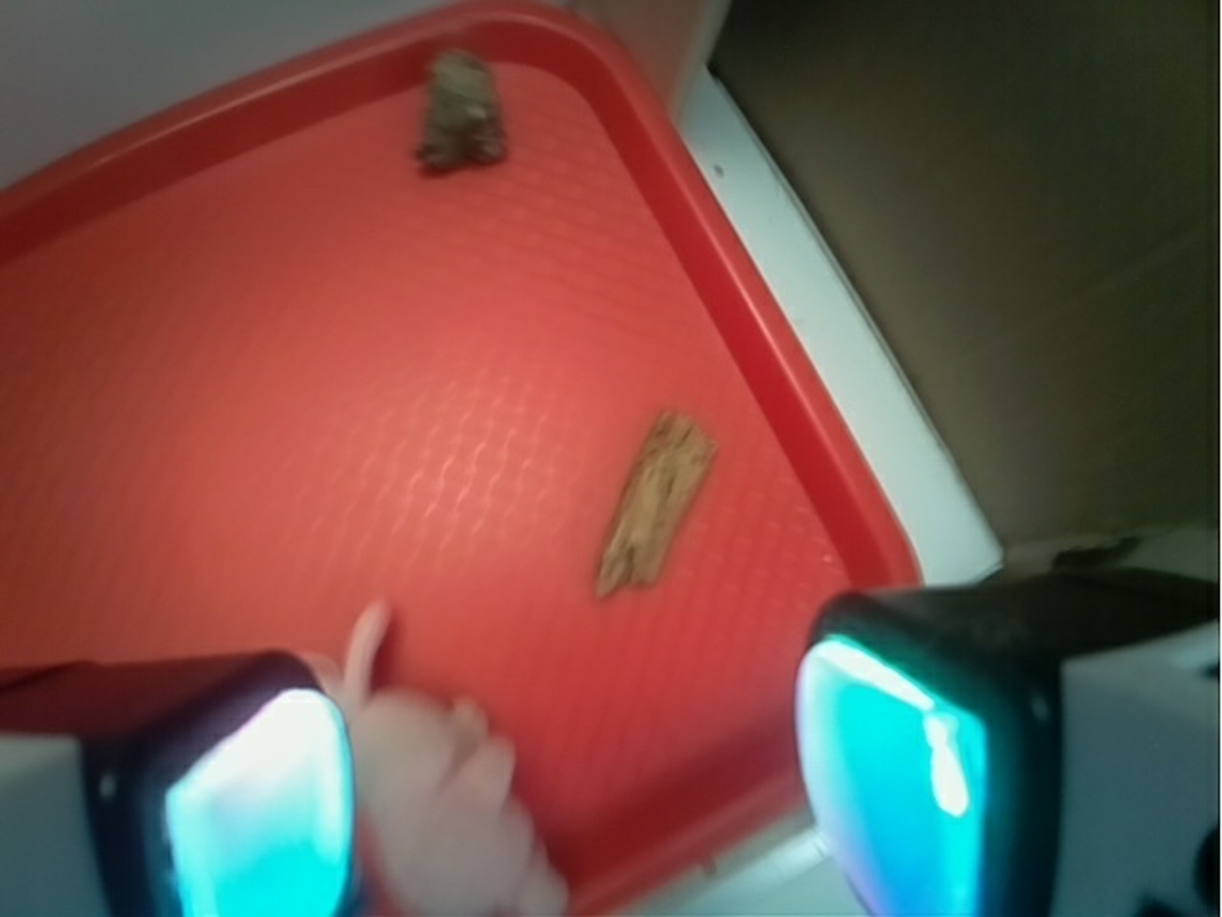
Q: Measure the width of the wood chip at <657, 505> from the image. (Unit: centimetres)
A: 2.3
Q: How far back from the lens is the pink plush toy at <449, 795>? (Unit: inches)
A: 7.1
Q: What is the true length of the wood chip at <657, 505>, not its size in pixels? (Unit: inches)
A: 2.7
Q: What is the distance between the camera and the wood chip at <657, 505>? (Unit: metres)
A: 0.222
